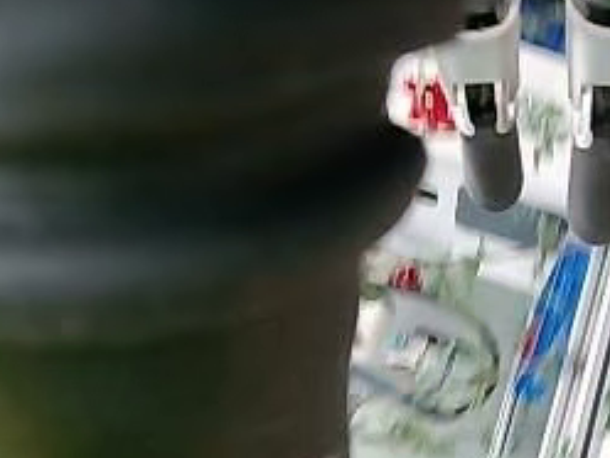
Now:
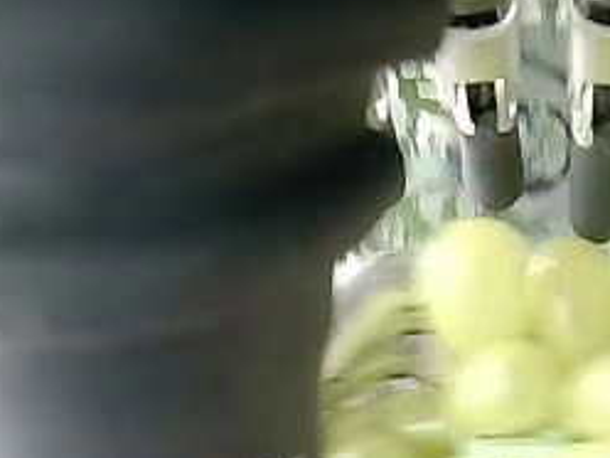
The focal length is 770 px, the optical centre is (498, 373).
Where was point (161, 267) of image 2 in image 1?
on the gripper
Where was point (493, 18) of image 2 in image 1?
on the gripper
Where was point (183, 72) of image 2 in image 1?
on the gripper
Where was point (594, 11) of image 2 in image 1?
on the gripper
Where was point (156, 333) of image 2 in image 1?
on the gripper
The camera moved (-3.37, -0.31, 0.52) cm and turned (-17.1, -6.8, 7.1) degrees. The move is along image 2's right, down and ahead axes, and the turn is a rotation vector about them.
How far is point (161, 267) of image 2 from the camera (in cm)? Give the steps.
Match in image 1: it moves with the camera, so can't triangulate
Estimated depth ≈ 6.5 cm
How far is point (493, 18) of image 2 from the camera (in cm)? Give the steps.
Match in image 1: it moves with the camera, so can't triangulate
Estimated depth ≈ 14.4 cm
